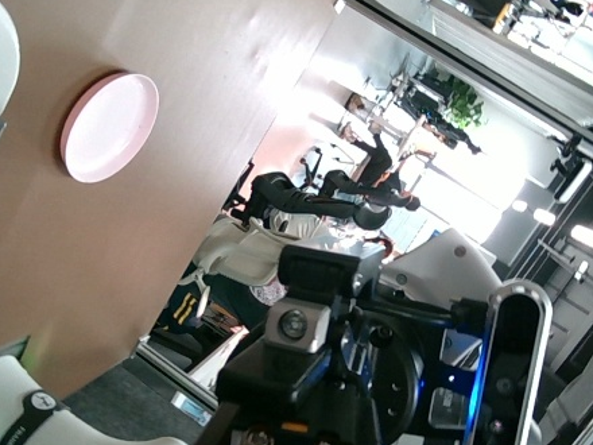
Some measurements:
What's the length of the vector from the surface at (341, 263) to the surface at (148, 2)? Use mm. It's about 697 mm.
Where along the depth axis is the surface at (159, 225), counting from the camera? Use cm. I'd estimate 123.5 cm.
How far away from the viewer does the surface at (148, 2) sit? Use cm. It's 74.3 cm away.
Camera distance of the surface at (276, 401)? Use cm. It's roughly 13.4 cm from the lens.
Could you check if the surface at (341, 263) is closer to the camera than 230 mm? Yes.
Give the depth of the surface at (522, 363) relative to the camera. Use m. Its depth is about 0.190 m.
